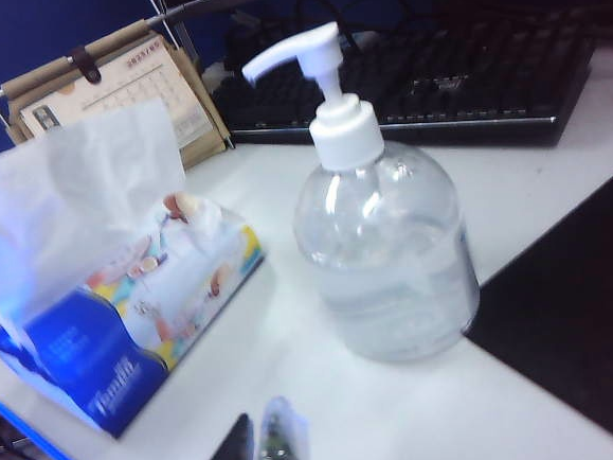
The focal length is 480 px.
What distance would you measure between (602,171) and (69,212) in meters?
0.335

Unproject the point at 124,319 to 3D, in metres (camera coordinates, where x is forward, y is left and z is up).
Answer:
(0.274, 0.104, -0.051)

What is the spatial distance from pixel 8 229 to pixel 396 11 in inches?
20.33

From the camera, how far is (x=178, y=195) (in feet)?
1.097

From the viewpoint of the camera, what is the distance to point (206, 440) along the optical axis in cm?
25.8

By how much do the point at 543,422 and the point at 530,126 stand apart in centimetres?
21.6

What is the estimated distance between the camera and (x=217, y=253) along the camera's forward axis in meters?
0.319

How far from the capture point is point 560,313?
246 mm

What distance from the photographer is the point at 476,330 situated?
0.836ft

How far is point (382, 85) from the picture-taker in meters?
0.442

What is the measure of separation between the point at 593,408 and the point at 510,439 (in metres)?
0.037

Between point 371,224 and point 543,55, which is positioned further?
point 543,55

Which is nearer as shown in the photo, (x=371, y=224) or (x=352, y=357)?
(x=371, y=224)

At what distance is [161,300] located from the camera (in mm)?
287

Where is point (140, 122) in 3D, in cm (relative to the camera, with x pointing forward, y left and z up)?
(31.4, 10.8, 7.0)

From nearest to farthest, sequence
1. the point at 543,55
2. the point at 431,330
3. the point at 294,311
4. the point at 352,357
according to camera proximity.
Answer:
the point at 431,330 → the point at 352,357 → the point at 294,311 → the point at 543,55

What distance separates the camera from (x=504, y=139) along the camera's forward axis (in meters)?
0.373

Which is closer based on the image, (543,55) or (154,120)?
(154,120)

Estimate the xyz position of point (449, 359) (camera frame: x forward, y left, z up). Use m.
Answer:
(0.248, -0.073, -0.067)

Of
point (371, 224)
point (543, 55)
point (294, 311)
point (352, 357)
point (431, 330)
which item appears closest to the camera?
point (371, 224)

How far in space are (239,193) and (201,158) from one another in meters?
0.111

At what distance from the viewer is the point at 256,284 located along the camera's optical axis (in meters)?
0.347

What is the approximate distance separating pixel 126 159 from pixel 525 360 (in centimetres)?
25.5
